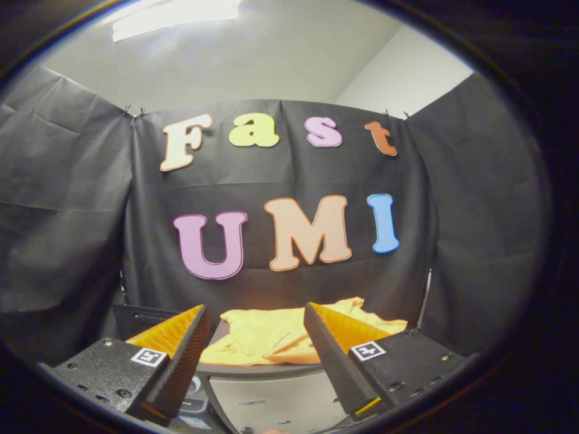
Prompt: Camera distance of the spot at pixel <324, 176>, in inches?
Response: About 30.7 in.

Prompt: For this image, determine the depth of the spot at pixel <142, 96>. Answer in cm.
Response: About 105.9 cm.

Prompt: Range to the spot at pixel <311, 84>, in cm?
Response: About 154.3 cm.

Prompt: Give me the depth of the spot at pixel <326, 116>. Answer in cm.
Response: About 88.0 cm.

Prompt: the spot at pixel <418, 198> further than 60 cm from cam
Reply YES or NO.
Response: YES.

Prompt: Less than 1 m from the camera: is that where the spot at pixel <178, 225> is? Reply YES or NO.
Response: YES.

